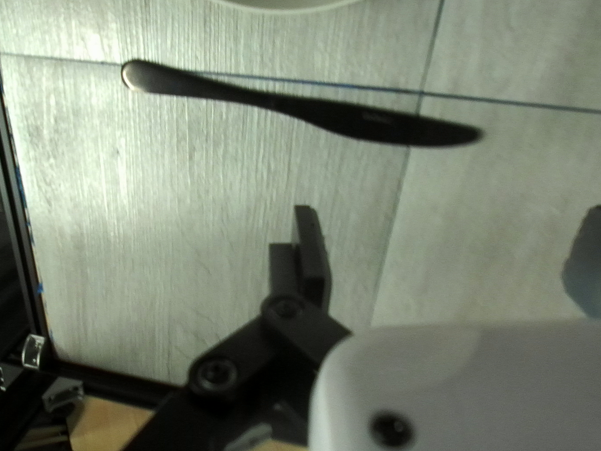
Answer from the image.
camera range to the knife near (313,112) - 30 cm
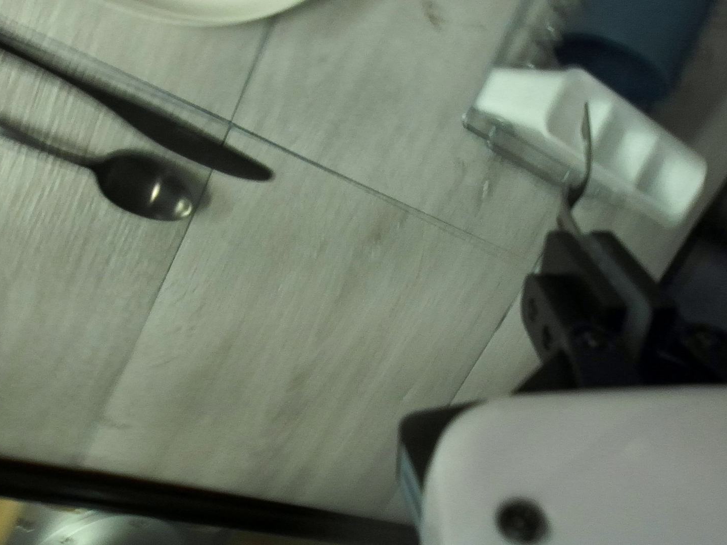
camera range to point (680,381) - 12 cm
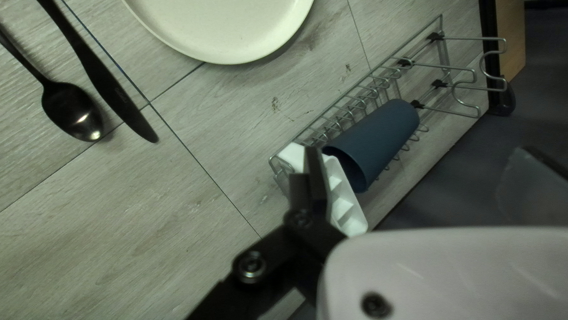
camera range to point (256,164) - 46 cm
